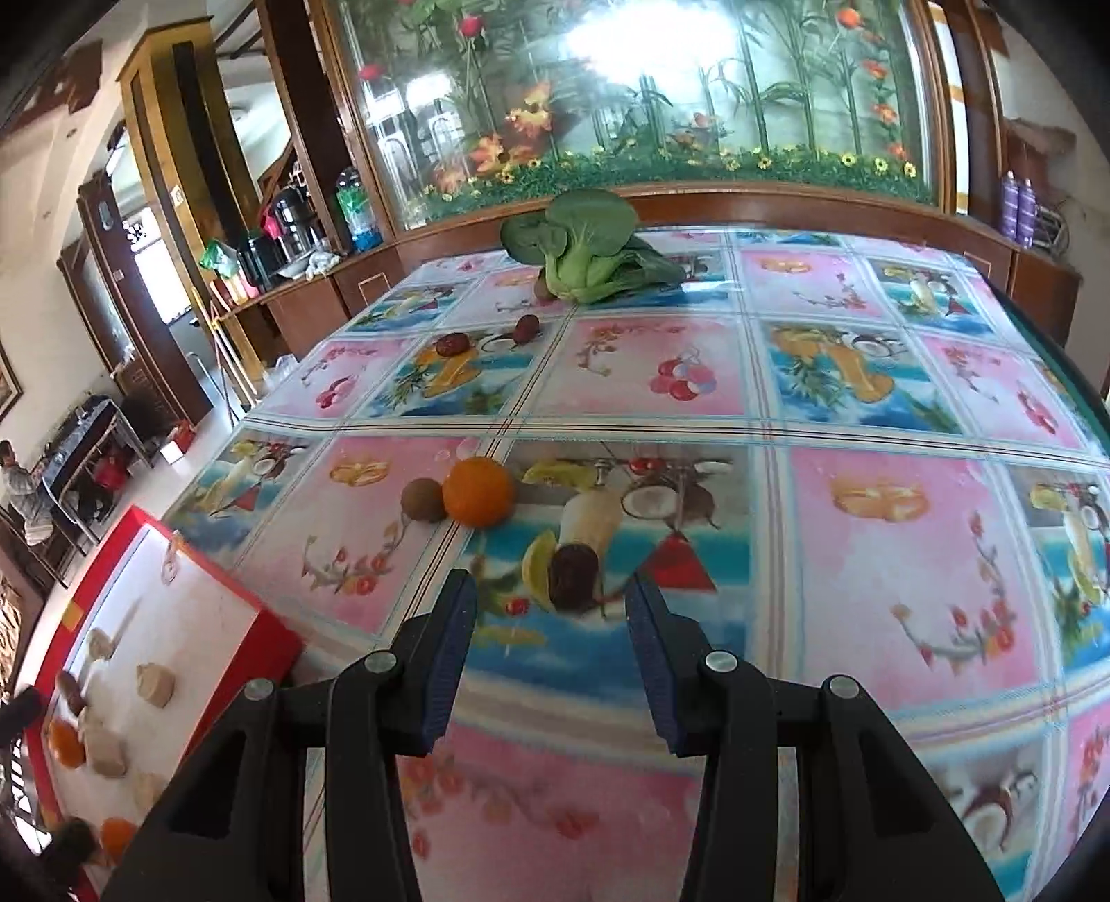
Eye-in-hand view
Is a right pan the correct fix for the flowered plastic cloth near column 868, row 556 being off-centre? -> yes
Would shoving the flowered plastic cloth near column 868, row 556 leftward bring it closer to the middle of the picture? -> yes
